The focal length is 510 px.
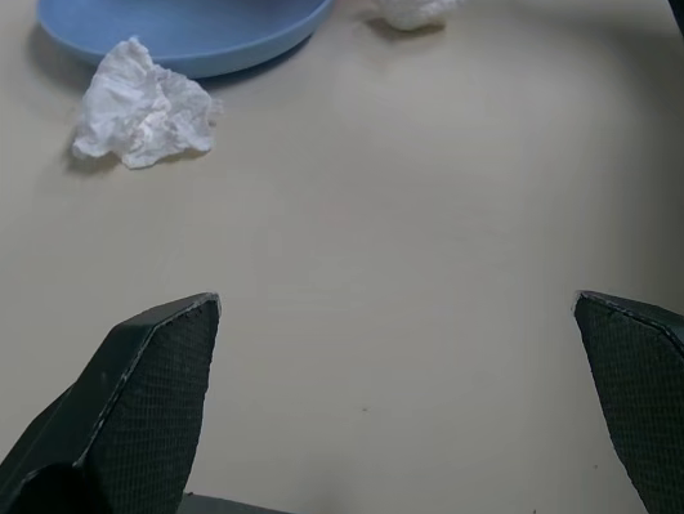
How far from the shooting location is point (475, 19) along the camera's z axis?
353mm

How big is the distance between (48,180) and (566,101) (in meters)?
0.28

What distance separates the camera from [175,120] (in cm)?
26.0

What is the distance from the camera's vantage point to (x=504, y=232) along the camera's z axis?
0.22 meters

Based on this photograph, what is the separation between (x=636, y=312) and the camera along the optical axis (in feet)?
0.26

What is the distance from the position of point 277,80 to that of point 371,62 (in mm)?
60

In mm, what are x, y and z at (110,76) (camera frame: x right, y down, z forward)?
(-118, -92, 260)

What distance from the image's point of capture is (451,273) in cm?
20.8

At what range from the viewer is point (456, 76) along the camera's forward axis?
1.006 ft

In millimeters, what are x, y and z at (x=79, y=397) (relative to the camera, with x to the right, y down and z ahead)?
(-33, 18, 63)

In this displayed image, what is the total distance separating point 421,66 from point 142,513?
301 mm

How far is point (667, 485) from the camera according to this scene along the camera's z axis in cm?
7.1

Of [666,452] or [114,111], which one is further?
[114,111]

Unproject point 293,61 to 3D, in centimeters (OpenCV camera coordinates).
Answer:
(-3.0, -12.2, 32.0)

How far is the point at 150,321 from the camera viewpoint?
0.08 meters

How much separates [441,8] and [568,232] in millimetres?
189

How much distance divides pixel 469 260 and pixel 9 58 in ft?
1.05

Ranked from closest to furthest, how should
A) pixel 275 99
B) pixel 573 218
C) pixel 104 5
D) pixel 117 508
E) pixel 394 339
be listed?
pixel 117 508, pixel 394 339, pixel 573 218, pixel 275 99, pixel 104 5

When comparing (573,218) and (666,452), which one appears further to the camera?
(573,218)

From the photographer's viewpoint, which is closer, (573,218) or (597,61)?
(573,218)

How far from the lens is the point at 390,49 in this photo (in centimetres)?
32.8

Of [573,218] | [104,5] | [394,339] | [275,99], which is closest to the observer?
[394,339]

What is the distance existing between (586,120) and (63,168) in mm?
279
